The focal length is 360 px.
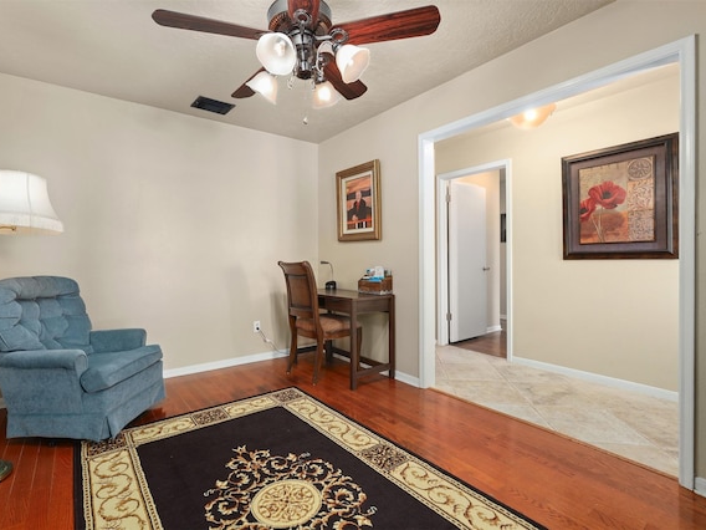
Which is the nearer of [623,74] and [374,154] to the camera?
[623,74]

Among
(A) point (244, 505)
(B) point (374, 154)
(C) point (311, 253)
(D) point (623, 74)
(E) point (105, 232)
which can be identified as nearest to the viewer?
(A) point (244, 505)

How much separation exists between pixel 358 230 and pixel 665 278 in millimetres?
2573

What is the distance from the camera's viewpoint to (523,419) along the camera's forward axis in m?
2.49

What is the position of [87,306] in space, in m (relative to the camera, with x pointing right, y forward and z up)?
(-2.22, 2.94, -0.35)

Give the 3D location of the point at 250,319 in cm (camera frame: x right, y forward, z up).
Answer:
(-111, 385, -58)

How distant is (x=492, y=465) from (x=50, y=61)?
3808mm

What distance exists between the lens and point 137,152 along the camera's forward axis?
3176 millimetres

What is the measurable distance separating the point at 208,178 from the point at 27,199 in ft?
5.94

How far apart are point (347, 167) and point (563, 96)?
2.13m

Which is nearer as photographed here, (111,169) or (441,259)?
(111,169)

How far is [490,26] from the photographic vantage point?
2180 mm

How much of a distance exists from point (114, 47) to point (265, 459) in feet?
8.88

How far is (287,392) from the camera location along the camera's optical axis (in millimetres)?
2940

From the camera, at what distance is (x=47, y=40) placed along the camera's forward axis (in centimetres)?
221

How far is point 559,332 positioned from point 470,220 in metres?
1.89

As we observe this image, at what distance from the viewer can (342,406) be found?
268cm

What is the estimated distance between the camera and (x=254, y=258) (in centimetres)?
389

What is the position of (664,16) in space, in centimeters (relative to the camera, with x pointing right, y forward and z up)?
(151, 182, 120)

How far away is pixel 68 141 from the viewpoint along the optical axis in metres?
2.87

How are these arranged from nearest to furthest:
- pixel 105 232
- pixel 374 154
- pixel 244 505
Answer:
pixel 244 505
pixel 105 232
pixel 374 154

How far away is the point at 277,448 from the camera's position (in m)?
2.06

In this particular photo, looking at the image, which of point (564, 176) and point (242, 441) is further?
point (564, 176)
